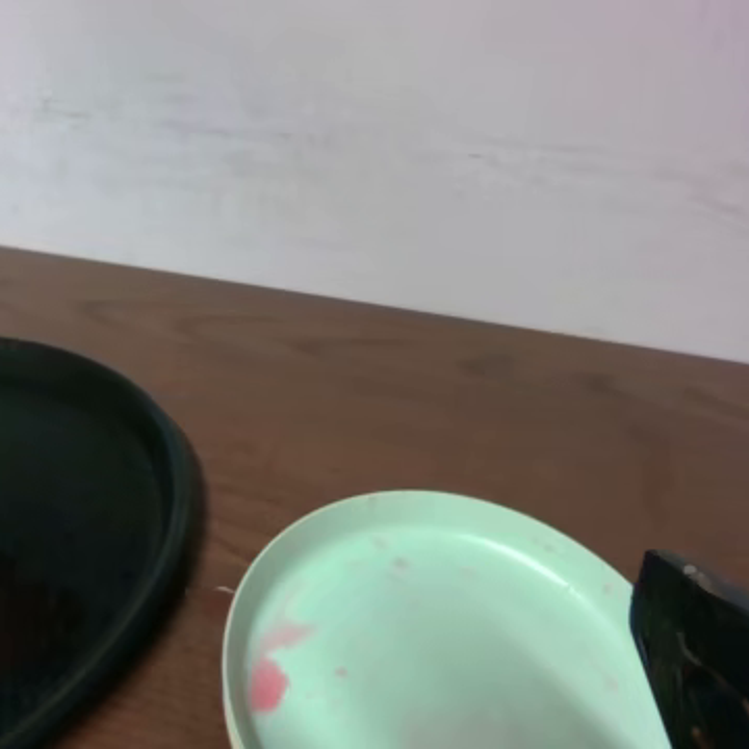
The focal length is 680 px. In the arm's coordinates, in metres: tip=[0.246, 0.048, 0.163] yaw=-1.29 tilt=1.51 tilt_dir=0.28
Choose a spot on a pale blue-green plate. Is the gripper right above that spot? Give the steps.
Pale blue-green plate: pixel (494, 604)
Spot straight below the gripper: below the image
Error right in the image ~ 0.105 m
Error up in the image ~ 0.154 m
Image right, in the arm's axes = (cos(yaw), sin(yaw)) = (cos(-1.29), sin(-1.29)) = (0.277, -0.961)
Image up, in the arm's axes = (-sin(yaw), cos(yaw)) = (0.961, 0.277)
Move = error right * image right + error up * image up = 0.105 * (0.277, -0.961) + 0.154 * (0.961, 0.277) = (0.177, -0.058) m
New position = tip + move = (0.246, 0.048) + (0.177, -0.058) = (0.423, -0.010) m
Length of the move = sqrt(0.177**2 + (-0.058)**2) = 0.186 m
Lined up (within 0.02 m)? 0.186 >= 0.02, so no
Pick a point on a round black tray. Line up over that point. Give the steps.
Round black tray: pixel (119, 450)
Spot straight below the gripper: below the image
Error right in the image ~ -0.089 m
Error up in the image ~ 0.271 m
Image right, in the arm's axes = (cos(yaw), sin(yaw)) = (cos(-1.29), sin(-1.29)) = (0.277, -0.961)
Image up, in the arm's axes = (-sin(yaw), cos(yaw)) = (0.961, 0.277)
Move = error right * image right + error up * image up = -0.089 * (0.277, -0.961) + 0.271 * (0.961, 0.277) = (0.236, 0.161) m
New position = tip + move = (0.246, 0.048) + (0.236, 0.161) = (0.482, 0.209) m
Length of the move = sqrt(0.236**2 + 0.161**2) = 0.286 m
Lined up already (within 0.02 m)? 0.286 >= 0.02, so no
